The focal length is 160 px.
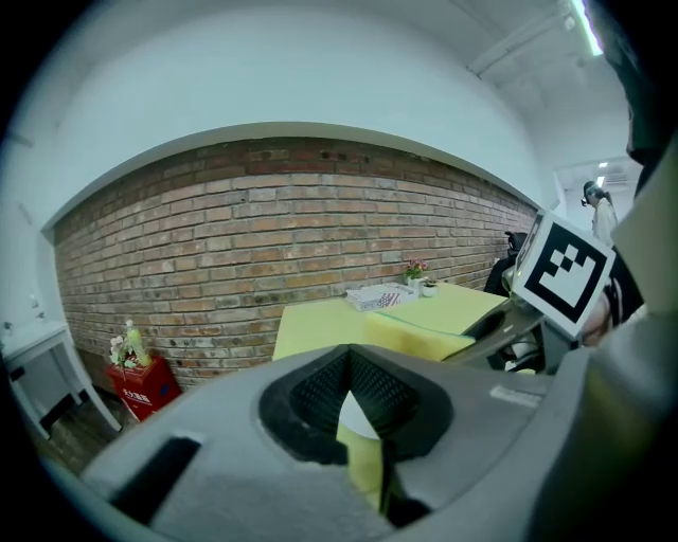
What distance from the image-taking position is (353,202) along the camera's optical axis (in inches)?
25.63

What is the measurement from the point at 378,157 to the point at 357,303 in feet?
2.196

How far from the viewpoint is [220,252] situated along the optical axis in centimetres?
53.0

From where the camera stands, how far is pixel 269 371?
0.066 meters

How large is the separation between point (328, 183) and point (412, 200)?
42.3 cm

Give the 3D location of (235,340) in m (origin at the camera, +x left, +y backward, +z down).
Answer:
(0.457, -0.573, 0.307)

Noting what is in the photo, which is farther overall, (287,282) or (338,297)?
(338,297)

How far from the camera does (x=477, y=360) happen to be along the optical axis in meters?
0.106

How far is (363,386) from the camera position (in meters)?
0.081

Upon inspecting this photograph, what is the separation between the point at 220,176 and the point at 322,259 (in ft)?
1.786

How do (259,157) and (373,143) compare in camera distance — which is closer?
(259,157)

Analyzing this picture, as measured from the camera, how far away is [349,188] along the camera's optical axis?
640mm

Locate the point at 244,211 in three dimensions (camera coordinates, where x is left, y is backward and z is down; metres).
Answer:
(0.380, -0.539, -0.222)

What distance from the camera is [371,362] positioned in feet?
0.253

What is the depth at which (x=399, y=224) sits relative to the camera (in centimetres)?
72.2

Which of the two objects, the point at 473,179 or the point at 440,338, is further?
the point at 473,179

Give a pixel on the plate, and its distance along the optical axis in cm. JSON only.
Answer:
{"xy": [355, 414], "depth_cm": 16.6}

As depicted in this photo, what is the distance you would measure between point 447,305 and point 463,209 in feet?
2.413
